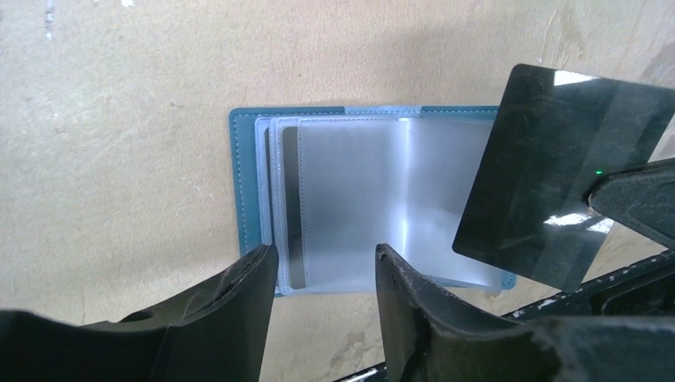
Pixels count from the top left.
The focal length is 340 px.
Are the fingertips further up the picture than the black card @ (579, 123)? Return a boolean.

false

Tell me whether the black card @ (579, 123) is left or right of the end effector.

right

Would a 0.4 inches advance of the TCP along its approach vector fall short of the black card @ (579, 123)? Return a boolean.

true

